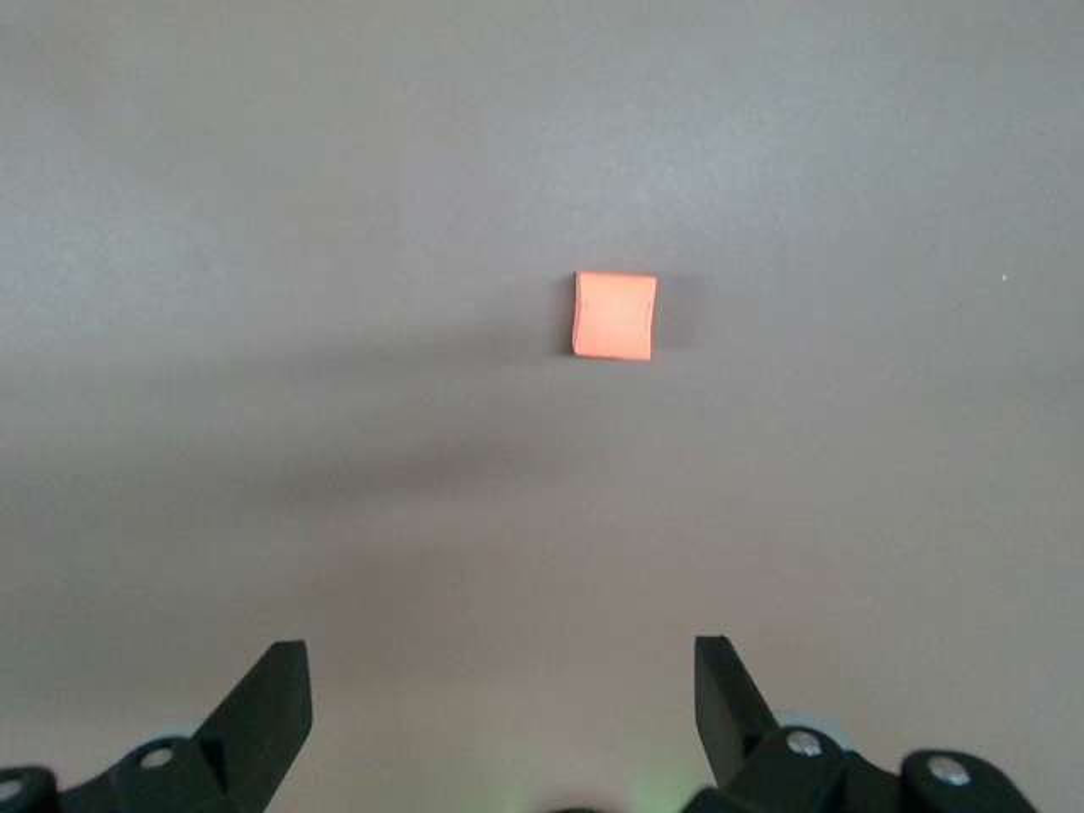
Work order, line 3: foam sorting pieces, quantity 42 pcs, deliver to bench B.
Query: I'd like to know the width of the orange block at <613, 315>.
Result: 6.3 centimetres wide.
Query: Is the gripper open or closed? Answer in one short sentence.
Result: The gripper is open.
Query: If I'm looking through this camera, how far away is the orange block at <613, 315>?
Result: Roughly 52.0 centimetres.
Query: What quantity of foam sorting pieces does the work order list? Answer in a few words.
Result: 42 pcs
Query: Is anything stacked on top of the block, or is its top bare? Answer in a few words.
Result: Its top is bare
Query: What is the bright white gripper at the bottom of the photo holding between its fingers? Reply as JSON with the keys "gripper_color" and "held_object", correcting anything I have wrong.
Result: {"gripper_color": "black, not white", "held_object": null}
